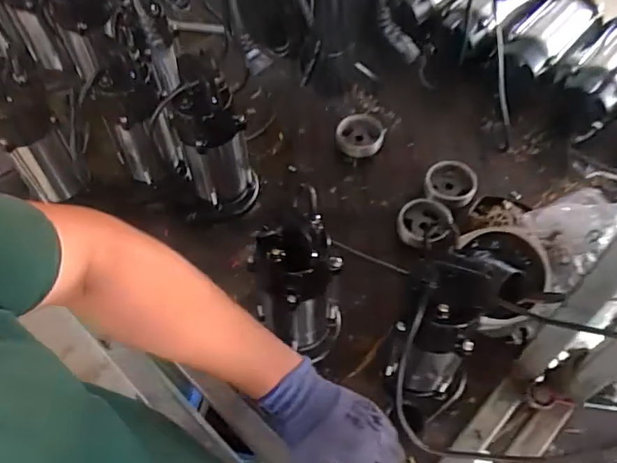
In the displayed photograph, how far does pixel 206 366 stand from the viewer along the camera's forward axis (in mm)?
523

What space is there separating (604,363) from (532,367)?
108 mm

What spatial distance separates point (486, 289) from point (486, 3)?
2.069 ft

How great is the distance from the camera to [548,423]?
29.78 inches

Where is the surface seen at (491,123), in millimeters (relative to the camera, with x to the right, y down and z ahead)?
(362, -214, 1071)

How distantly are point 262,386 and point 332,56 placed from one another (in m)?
0.350

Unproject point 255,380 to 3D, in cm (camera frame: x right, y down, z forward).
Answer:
(-5.1, 14.5, 52.7)

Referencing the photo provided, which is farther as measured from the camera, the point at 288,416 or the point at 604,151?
the point at 604,151

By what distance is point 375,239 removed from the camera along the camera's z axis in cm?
95.6

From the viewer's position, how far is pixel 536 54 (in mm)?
1012

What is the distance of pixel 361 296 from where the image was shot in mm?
859

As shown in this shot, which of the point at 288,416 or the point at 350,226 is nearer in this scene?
the point at 288,416

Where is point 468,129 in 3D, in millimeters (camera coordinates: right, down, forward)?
(320, -204, 1080)

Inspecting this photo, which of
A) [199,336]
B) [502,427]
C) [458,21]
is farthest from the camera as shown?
[458,21]

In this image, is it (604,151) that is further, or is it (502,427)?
(604,151)

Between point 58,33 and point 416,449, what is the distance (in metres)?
0.933

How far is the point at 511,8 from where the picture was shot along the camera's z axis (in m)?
1.127

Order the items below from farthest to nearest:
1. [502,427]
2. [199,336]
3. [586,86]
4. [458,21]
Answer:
[458,21] → [586,86] → [502,427] → [199,336]

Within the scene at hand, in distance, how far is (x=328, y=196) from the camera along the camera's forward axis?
100.6 cm

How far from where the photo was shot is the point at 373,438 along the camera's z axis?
1.695ft

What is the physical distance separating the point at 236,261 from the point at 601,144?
674mm

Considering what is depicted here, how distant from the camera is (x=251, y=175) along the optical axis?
3.022ft

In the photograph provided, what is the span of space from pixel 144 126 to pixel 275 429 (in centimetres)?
48.6
